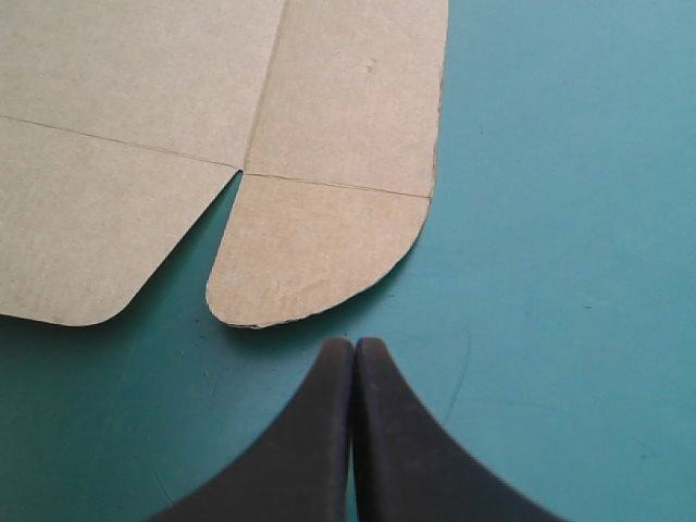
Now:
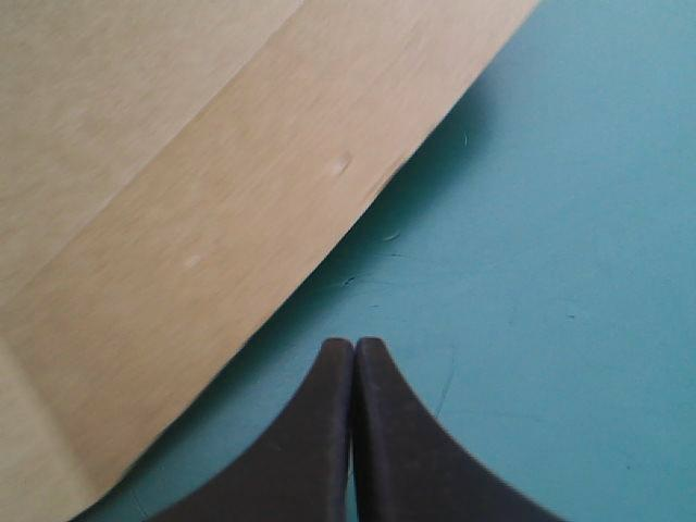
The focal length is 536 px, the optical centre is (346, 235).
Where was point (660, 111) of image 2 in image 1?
[678, 101]
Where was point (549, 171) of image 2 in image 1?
[566, 162]
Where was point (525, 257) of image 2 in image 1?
[541, 248]
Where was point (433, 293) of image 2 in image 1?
[449, 283]
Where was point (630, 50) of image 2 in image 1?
[648, 40]
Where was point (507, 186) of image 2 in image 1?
[523, 177]
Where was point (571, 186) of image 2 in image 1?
[588, 177]
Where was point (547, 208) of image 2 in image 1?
[563, 199]
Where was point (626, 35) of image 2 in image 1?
[644, 24]
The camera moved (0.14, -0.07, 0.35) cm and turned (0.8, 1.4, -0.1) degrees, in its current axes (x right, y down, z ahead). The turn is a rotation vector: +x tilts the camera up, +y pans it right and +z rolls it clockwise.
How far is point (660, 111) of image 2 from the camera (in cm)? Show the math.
In image 1: (678, 101)
Lens distortion: small
With the camera's turn undone = (678, 101) rotated by (-0.8, -1.4, 0.1) degrees = (659, 111)
Parallax in x = 659 - 660 = -1 px, too small to triangulate
Depth ≈ 29.2 cm
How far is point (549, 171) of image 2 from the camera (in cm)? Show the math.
In image 1: (566, 162)
Lens distortion: small
With the camera's turn undone = (566, 162) rotated by (-0.8, -1.4, 0.1) degrees = (551, 171)
Parallax in x = 551 - 549 = 2 px, too small to triangulate
Depth ≈ 27.2 cm
